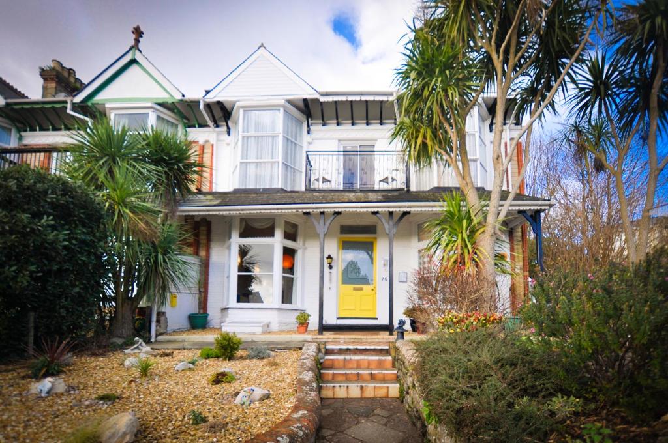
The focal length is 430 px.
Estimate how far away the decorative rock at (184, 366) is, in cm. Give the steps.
Opposite edges: (174, 368), (194, 365)
Physical size ~ 27.6 cm
Apparent size = sqrt((194 - 174)**2 + (368 - 365)**2) = 20 px
Distance from the camera = focal length * physical size / apparent size = 430 * 27.6 / 20 = 593.4 cm
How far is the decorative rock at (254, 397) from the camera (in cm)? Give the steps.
Opposite edges: (233, 402), (269, 390)
Physical size ~ 39.4 cm
Apparent size = sqrt((269 - 233)**2 + (402 - 390)**2) = 38 px
Distance from the camera = focal length * physical size / apparent size = 430 * 39.4 / 38 = 445.8 cm
